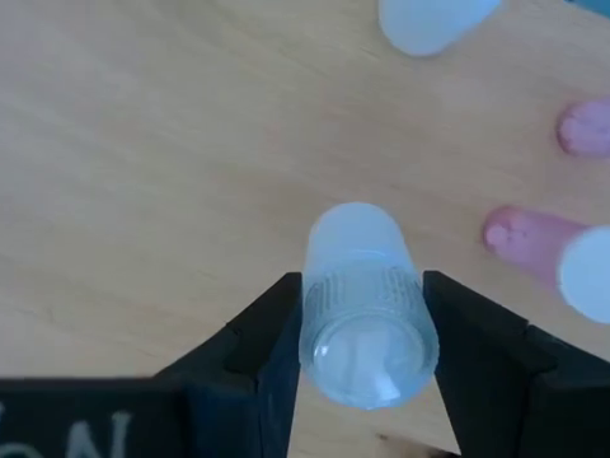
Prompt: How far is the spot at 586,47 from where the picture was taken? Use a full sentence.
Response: The spot at 586,47 has a depth from the camera of 6.1 in.

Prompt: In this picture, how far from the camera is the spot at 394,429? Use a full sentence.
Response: The spot at 394,429 lies at roughly 7.3 in from the camera.

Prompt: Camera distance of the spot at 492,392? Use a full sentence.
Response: The distance from the camera to the spot at 492,392 is 2.7 in.

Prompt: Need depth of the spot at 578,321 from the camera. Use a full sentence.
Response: In camera coordinates, the spot at 578,321 has a depth of 6.9 in.

